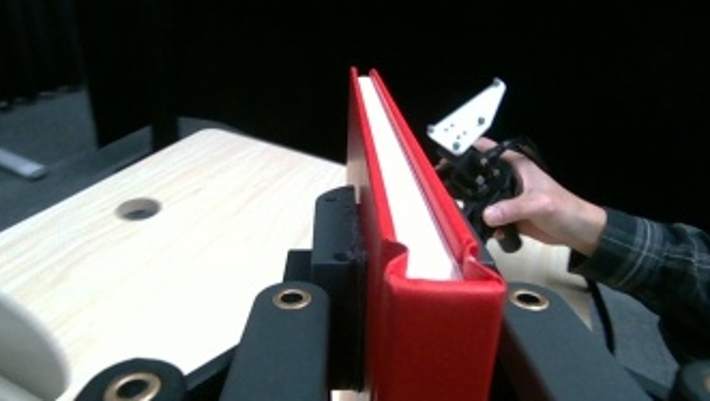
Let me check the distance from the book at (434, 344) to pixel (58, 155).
Around 225.2 cm, point to point.

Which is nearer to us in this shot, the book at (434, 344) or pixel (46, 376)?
That's the book at (434, 344).

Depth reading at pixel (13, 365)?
Approximately 21.6 cm.

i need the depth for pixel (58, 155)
About 191.2 cm.

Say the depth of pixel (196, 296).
I'd estimate 44.5 cm.

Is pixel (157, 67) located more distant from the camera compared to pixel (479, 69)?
Yes.

